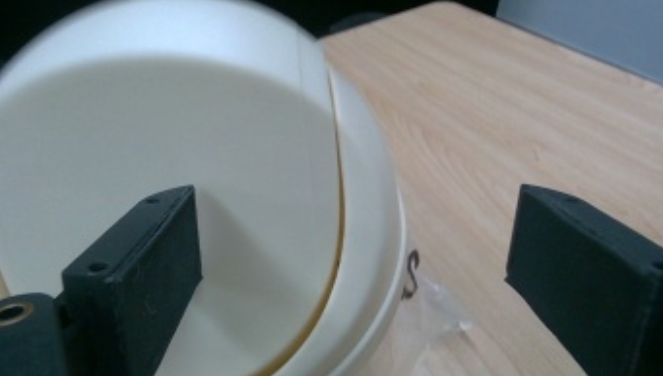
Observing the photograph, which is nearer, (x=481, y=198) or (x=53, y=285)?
(x=53, y=285)

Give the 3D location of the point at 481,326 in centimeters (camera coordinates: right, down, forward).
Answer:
(8.8, 8.1, 24.9)

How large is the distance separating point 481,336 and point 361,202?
0.179 metres

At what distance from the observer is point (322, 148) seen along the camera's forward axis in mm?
101

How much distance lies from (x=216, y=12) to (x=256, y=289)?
7.1 centimetres

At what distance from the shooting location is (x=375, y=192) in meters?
0.108

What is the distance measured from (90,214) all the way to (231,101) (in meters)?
0.041

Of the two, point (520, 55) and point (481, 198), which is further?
point (520, 55)

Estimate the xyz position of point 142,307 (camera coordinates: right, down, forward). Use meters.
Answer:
(-0.030, 0.019, 0.066)

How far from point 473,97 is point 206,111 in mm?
371

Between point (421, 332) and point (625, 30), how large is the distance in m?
1.422

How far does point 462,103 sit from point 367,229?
0.343 metres

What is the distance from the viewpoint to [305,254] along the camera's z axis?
0.343 feet

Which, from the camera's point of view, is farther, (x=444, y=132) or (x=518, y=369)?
(x=444, y=132)

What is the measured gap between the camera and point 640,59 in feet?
4.194

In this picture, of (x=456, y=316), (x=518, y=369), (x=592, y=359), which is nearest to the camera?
(x=592, y=359)

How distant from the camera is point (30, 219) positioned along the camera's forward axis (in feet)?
0.343

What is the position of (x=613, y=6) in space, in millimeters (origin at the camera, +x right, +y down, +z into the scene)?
(835, -537, 1255)

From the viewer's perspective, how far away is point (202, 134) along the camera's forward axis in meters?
0.098

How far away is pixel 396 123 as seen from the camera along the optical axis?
398 millimetres

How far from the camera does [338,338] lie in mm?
105

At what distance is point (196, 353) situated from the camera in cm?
10.3

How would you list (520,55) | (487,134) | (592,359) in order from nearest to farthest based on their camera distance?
(592,359), (487,134), (520,55)
